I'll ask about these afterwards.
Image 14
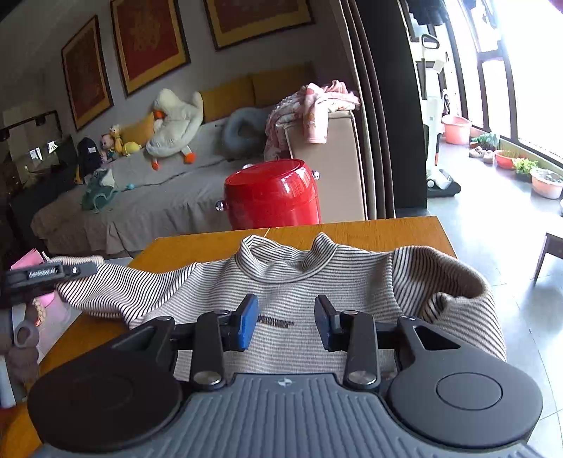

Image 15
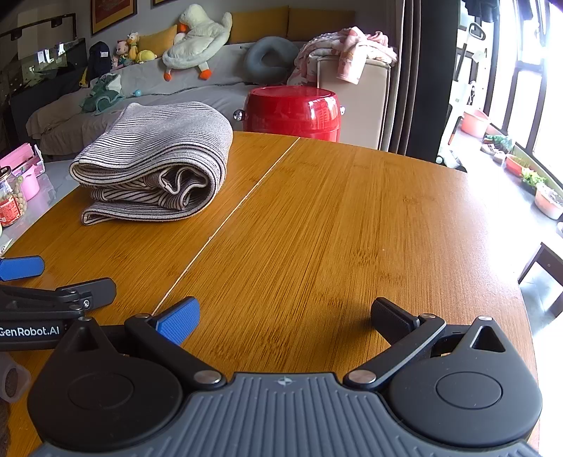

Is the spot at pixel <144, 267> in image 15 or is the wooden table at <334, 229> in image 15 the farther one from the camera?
the wooden table at <334, 229> in image 15
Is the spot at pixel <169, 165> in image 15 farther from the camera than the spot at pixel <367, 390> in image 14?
yep
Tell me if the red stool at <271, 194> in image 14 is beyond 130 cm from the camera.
nope
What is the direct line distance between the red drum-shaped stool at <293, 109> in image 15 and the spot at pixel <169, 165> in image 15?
44.1 cm
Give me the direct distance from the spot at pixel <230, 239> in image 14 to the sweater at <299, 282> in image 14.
19.6 cm
